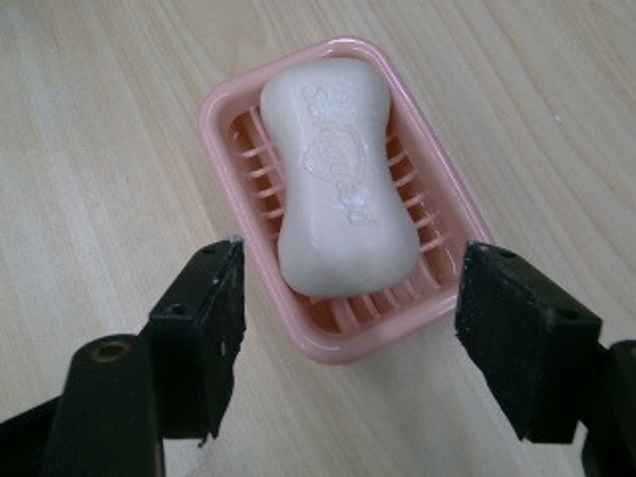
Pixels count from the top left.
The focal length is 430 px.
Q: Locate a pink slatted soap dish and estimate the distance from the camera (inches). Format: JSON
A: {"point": [221, 150], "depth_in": 6.7}
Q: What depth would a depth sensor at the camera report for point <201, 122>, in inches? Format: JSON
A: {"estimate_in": 6.8}
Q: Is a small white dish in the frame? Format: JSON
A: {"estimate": false}
